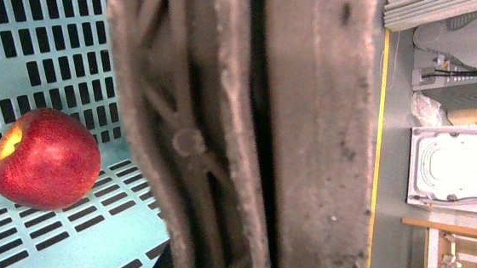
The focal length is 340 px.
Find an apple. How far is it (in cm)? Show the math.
Position in the image: (45, 159)
Endpoints: (1, 139), (94, 185)
Size in the image = √((94 - 1)² + (185 - 139)²) = 104 px
Actual size ≈ 7.4 cm
Distance = focal length × actual size / size in the image = 340 × 7.4 / 104 = 24.2 cm
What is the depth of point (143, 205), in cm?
27.4
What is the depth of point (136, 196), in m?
0.285
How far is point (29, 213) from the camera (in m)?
0.265
